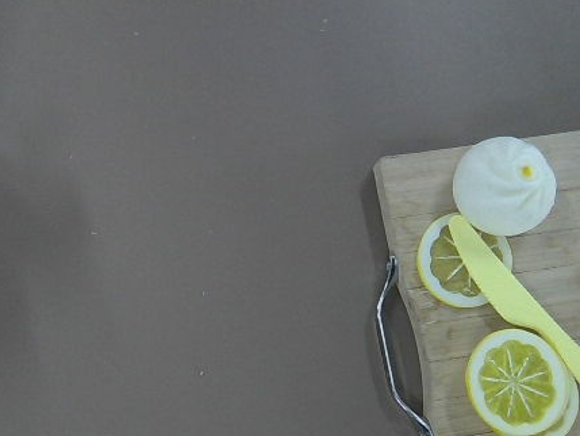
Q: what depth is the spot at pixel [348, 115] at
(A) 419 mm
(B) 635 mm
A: A
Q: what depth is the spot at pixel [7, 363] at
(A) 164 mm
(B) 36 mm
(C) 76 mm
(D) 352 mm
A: D
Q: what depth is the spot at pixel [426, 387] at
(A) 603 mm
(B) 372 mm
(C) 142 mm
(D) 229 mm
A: B
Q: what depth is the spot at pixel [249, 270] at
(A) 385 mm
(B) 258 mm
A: A
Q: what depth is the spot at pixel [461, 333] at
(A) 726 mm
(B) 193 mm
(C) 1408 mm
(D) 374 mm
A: D
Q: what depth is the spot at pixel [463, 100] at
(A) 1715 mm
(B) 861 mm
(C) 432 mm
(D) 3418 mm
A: C
